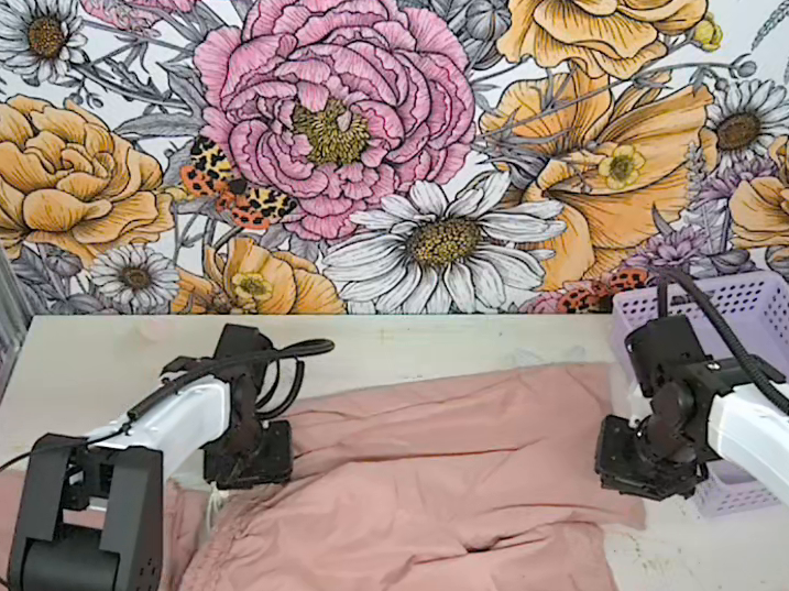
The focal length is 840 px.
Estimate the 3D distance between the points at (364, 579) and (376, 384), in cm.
31.9
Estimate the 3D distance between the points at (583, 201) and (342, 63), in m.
0.37
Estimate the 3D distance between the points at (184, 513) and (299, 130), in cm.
49.4
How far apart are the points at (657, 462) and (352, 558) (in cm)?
35.7
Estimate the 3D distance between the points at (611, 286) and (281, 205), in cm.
49.9
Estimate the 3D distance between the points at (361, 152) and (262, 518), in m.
0.48
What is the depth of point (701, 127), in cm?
104.2
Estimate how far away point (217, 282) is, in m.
1.23
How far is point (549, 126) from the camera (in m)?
1.03
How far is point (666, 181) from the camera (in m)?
1.10
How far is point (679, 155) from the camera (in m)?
1.07
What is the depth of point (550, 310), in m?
1.28
